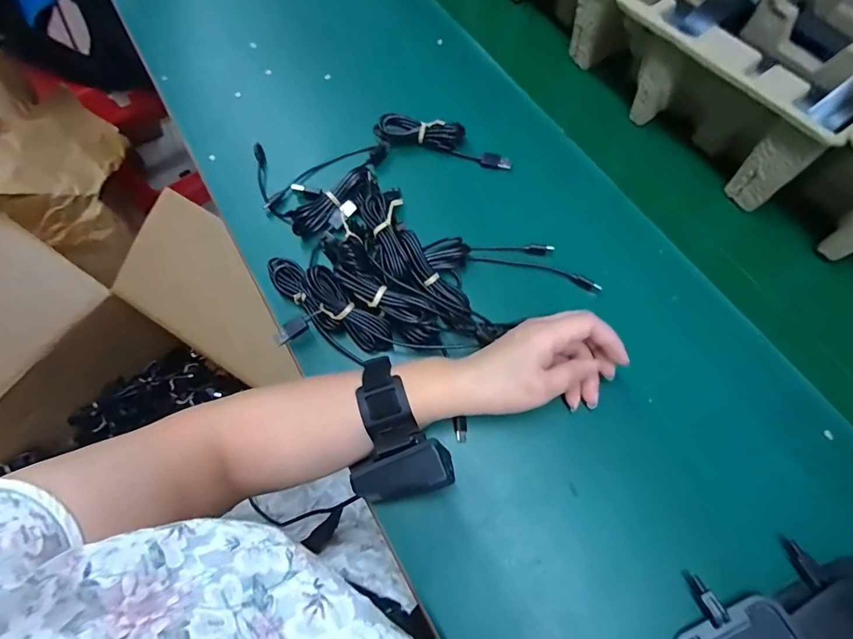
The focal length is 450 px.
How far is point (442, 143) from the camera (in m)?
0.446
